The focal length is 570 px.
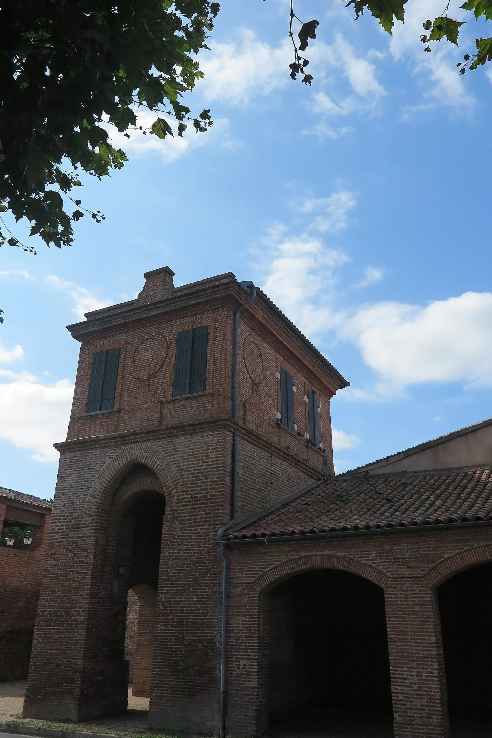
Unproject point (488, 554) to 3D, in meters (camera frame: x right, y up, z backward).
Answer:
(3.98, -3.04, -9.43)

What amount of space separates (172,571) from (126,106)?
9.53m

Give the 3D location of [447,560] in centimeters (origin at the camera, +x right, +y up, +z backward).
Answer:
(339, -321, -968)

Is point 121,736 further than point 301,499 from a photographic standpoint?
No

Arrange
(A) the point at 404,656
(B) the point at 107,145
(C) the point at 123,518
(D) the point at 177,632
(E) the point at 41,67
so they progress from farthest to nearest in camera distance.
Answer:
(C) the point at 123,518
(D) the point at 177,632
(A) the point at 404,656
(B) the point at 107,145
(E) the point at 41,67

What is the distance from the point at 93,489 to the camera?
13.9 metres

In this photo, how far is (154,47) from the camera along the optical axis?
4987 millimetres

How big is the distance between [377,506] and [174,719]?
5.63m

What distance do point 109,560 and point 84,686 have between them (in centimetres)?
257

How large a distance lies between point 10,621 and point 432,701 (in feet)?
48.4

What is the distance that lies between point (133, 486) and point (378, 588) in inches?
268

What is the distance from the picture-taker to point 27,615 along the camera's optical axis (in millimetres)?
19638

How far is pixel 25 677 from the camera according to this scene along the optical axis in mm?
19082

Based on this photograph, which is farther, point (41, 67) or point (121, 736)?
point (121, 736)

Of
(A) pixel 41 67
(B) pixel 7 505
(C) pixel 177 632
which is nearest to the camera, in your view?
(A) pixel 41 67

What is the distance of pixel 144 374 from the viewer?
14.6 meters

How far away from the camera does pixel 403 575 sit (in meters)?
9.98

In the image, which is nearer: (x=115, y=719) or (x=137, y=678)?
(x=115, y=719)

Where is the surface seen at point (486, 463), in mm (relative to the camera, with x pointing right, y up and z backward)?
(5555, -2180, -13189)

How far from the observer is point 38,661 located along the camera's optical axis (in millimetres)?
12861

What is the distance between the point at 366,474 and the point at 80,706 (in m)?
8.15

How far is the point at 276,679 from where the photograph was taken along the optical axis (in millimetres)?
12325

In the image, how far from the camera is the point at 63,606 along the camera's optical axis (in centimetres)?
1303
